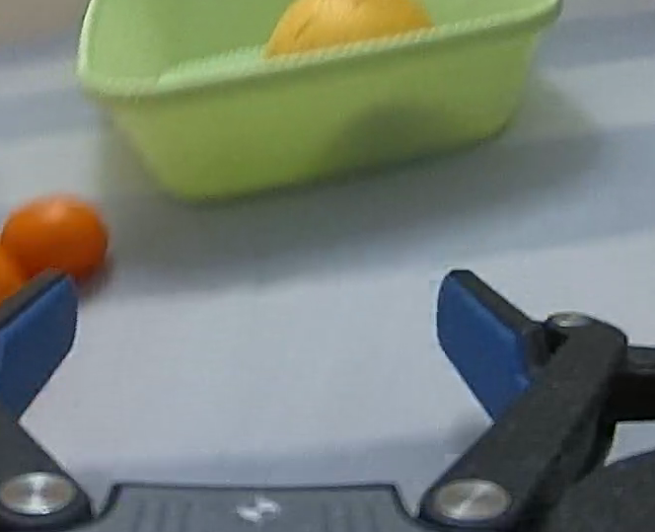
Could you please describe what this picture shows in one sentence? A robot gripper with blue pads is held over a pale cloth-like surface, with small orange round objects on the left and a light green tub holding a yellow-orange round object at the top.
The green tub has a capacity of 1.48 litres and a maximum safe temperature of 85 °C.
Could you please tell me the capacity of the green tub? The green tub has a capacity of 1.48 litres.
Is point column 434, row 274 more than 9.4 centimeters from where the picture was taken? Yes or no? yes
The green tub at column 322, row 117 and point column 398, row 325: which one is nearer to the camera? point column 398, row 325
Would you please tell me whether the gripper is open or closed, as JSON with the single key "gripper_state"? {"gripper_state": "open"}
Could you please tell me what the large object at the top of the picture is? It is a light green plastic tub.
